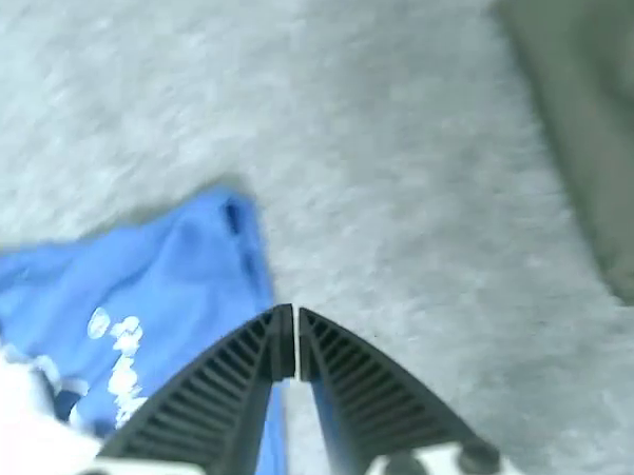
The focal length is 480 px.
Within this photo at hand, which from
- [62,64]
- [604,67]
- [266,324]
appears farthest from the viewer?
[62,64]

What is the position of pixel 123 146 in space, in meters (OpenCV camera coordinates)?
(-0.105, -0.049, 0.260)

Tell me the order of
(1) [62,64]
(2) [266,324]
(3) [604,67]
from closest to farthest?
(2) [266,324] → (3) [604,67] → (1) [62,64]

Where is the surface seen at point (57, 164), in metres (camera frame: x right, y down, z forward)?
(-0.143, -0.040, 0.266)

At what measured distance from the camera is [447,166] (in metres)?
0.24

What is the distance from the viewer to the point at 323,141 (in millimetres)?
249

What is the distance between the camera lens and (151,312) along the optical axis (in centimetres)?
25.6

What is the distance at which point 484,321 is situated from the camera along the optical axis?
0.25 metres

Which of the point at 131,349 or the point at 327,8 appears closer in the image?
the point at 327,8

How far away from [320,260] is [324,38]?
0.12m

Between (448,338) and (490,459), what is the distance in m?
0.18

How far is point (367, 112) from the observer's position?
24.5 cm

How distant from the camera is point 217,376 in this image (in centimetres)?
10.1

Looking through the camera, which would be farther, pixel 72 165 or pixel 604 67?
pixel 72 165

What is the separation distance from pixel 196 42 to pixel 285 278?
0.13 metres

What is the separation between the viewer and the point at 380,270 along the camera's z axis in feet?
0.83

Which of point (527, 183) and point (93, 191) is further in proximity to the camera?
point (93, 191)

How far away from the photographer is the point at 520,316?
0.816 feet

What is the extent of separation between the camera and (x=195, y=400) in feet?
0.30

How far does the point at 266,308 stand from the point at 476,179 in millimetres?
129

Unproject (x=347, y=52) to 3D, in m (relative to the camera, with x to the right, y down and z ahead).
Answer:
(0.016, -0.094, 0.242)

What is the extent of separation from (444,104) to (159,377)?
210 mm
